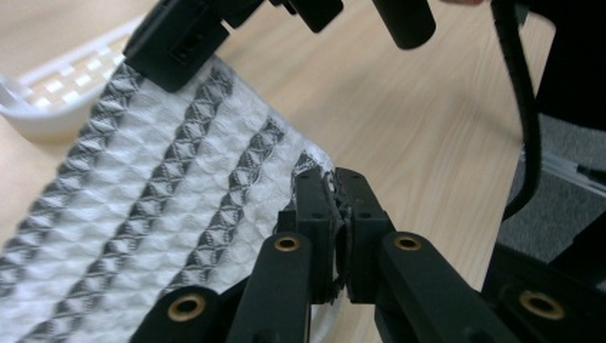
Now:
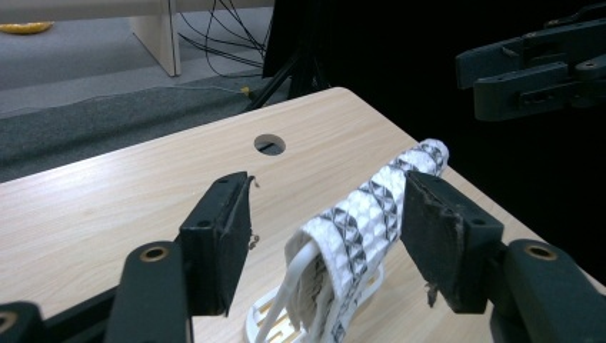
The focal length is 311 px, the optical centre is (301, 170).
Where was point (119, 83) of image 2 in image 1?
out of view
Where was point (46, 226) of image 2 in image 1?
out of view
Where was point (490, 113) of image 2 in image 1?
moved
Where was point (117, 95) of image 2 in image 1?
out of view
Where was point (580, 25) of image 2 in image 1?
moved
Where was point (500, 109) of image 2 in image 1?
moved
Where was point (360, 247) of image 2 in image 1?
moved
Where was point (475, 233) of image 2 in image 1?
on the gripper
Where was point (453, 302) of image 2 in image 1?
on the gripper
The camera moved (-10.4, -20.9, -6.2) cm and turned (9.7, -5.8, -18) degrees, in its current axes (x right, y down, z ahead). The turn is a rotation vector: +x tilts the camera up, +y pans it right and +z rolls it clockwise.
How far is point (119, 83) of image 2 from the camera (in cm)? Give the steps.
In image 1: out of view, so can't triangulate
Depth ≈ 148.4 cm
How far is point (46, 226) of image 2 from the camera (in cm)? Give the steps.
In image 1: out of view, so can't triangulate
Depth ≈ 32.0 cm
